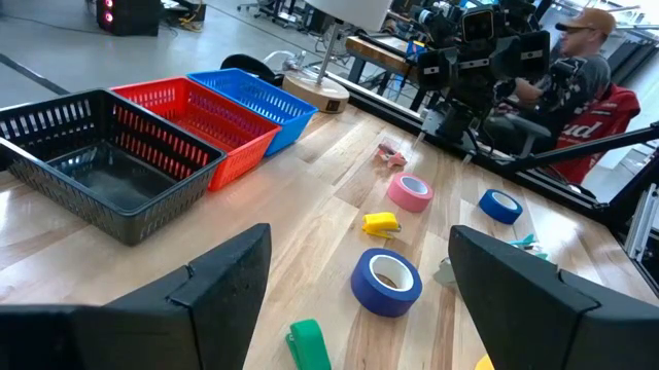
Question: A helper must lay a rope straight from the camera to one object. Which requires the longest rope, the pink tape roll at x=410, y=190 or the blue tape roll at x=385, y=299?
Answer: the pink tape roll

Question: If you ran a tape measure from the lens to each object, which of the blue tape roll at x=385, y=299 or the pink tape roll at x=410, y=190 would give the smaller reading?
Answer: the blue tape roll

